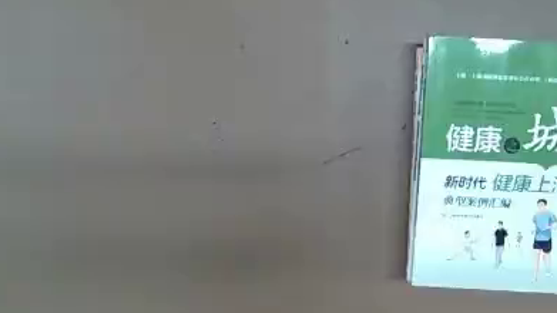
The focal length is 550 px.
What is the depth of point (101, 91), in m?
0.552
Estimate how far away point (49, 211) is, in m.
0.571
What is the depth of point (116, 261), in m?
0.580
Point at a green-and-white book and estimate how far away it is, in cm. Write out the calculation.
Location: (512, 168)
Endpoints: (502, 290), (517, 40)
Span in pixels = sqrt((517 - 502)**2 + (290 - 40)**2) = 250 px
True span ~ 23.9 cm
Depth = focal length * true span / span in pixels = 550 * 23.9 / 250 = 52.6 cm
